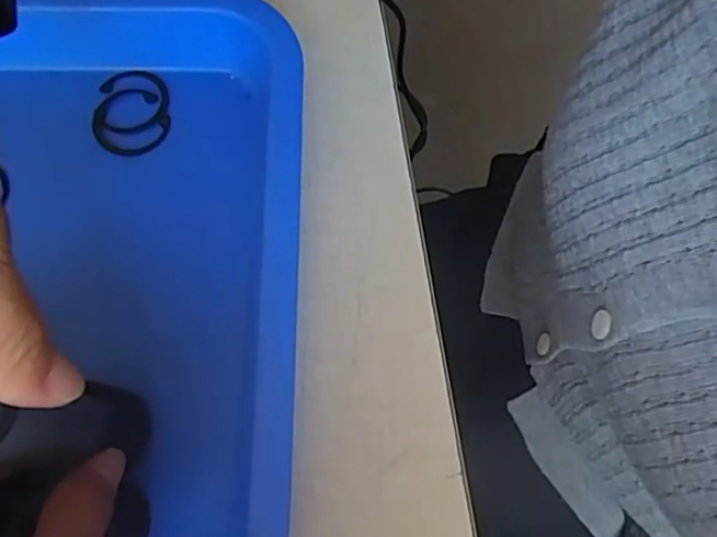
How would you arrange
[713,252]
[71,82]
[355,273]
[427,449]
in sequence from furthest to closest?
[71,82], [355,273], [427,449], [713,252]

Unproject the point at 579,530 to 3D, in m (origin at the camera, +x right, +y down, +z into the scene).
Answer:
(0.125, 0.149, 0.358)

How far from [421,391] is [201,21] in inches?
7.74

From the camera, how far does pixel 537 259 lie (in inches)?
13.26

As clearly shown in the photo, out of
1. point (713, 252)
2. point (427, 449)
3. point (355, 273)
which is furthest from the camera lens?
point (355, 273)

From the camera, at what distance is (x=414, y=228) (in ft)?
0.941

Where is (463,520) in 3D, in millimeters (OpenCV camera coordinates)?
(41, 98, 246)

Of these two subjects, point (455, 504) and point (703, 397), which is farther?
point (455, 504)

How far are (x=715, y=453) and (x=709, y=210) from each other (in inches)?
3.03

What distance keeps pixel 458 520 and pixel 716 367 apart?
11.0 centimetres

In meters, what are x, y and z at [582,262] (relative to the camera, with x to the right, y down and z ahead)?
(0.088, -0.002, 0.247)

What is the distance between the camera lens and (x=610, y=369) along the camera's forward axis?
0.240m

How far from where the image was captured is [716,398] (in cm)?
20.1

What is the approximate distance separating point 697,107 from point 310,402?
17.7cm

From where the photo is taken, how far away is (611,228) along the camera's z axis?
229 millimetres

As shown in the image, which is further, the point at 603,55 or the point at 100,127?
the point at 100,127

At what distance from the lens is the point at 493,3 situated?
136.0 centimetres

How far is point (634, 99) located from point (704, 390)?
0.099 metres

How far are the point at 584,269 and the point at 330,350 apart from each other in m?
0.109

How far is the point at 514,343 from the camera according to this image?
0.358 meters

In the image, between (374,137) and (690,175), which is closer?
(690,175)

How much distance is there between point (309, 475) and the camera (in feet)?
0.821

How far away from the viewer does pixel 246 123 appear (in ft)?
1.003
